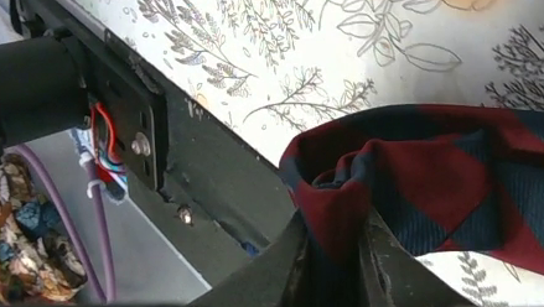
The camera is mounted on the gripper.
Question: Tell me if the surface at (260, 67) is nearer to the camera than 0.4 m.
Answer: yes

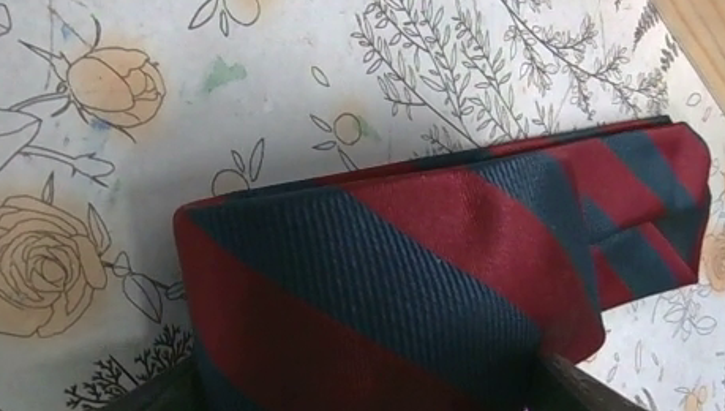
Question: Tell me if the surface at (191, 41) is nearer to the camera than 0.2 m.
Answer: yes

